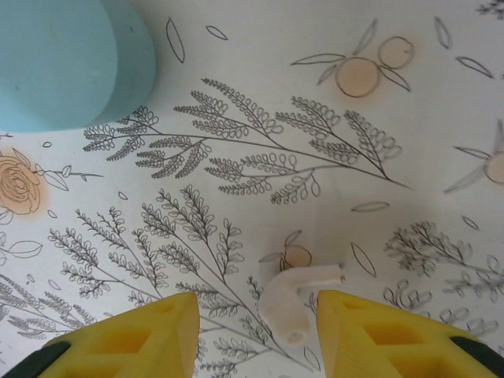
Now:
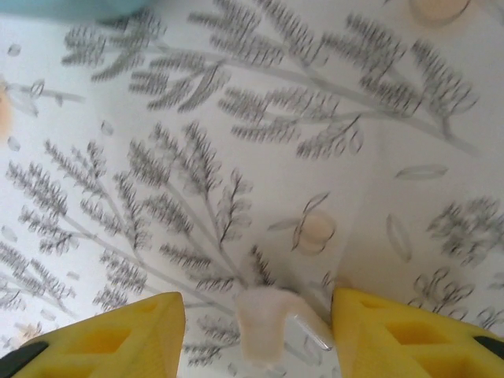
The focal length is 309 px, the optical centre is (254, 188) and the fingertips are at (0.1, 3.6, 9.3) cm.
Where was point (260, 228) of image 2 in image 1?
[252, 262]
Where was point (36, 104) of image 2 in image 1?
[66, 183]
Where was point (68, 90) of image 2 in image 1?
[90, 170]
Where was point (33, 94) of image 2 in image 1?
[63, 175]
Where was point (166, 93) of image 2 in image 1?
[164, 165]
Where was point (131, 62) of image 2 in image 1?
[135, 145]
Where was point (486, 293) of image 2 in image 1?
[442, 297]
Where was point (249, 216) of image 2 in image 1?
[242, 253]
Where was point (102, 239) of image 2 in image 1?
[129, 283]
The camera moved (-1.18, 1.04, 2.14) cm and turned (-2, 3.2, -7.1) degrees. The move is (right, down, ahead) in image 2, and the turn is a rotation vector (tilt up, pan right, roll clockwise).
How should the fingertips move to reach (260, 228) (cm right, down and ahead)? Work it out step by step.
Same point in image 1: (252, 262)
Lens distortion: small
With the camera's turn undone = (252, 262) rotated by (2, -3.2, 7.1) degrees = (226, 249)
Disparity in x = 226 - 260 = -34 px
Pixels from centre = 226 - 254 = -28 px
Depth = (focal length * move right - pixels from centre * move ahead) / disparity = (309 * (-1.18) - (-28) * 2.14) / (-34) = (-364.62 - (-59.92)) / (-34) = -304.7 / (-34) = 9.0 cm
Right of the camera = (x - centre x) * depth / focal length = (260 - 254) * 9.0 / 309 = 0.2 cm
Down from the camera = (y - centre y) * depth / focal length = (228 - 188) * 9.0 / 309 = 1.2 cm
Offset = (right, down, depth) - fingertips = (0.2, 1.2, 9.0) - (0.1, 3.6, 9.3) = (0.1, -2.4, -0.3) cm
Would closing now pinch that exact spot? no
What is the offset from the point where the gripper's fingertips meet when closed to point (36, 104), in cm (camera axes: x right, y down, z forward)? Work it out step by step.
Same point in image 1: (66, 183)
Lens distortion: small
With the camera's turn undone = (66, 183) rotated by (2, -3.2, 7.1) degrees = (44, 147)
Disparity in y = 147 - 104 = 43 px
Pixels from centre = 147 - 188 = -41 px
Depth = (focal length * move down - pixels from centre * move ahead) / disparity = (309 * 1.04 - (-41) * 2.14) / 43 = (321.36 - (-87.74)) / 43 = 409.1 / 43 = 9.5 cm
Right of the camera = (x - centre x) * depth / focal length = (36 - 254) * 9.5 / 309 = -6.7 cm
Down from the camera = (y - centre y) * depth / focal length = (104 - 188) * 9.5 / 309 = -2.6 cm
Offset = (right, down, depth) - fingertips = (-6.7, -2.6, 9.5) - (0.1, 3.6, 9.3) = (-6.8, -6.2, 0.2) cm
Would closing now pinch that exact spot? no
